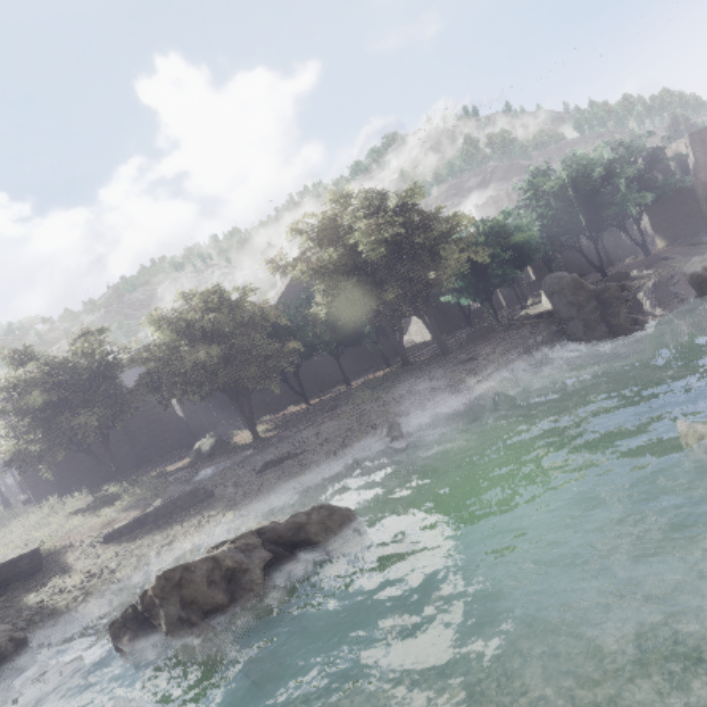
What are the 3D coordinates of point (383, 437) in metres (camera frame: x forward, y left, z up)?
(22.08, -1.37, -3.66)

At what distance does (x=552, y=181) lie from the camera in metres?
42.4

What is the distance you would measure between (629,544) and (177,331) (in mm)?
22848

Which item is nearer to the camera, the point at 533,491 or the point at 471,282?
the point at 533,491

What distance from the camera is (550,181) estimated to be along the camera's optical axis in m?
42.5

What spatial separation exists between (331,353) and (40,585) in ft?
76.9

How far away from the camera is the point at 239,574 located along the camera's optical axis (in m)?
11.2

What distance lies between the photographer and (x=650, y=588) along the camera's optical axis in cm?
843

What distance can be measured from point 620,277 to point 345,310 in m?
25.0

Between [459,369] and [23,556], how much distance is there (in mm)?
21358

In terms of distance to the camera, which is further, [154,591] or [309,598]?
[309,598]

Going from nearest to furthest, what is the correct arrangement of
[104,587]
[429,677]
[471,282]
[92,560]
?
[429,677]
[104,587]
[92,560]
[471,282]

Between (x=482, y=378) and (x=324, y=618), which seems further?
(x=482, y=378)

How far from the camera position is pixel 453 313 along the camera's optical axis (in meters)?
54.1

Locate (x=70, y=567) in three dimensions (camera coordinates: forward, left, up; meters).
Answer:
(17.58, 9.35, -7.14)

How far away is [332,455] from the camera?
21623mm

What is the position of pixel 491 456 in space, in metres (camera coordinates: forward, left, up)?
(17.24, -4.79, -3.55)

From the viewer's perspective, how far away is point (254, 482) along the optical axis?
68.6 ft

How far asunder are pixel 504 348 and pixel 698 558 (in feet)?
76.3

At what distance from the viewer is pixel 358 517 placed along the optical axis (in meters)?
13.5

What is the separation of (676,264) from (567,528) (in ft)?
133

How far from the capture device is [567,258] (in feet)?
196

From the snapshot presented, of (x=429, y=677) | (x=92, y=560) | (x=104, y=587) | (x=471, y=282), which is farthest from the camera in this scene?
(x=471, y=282)
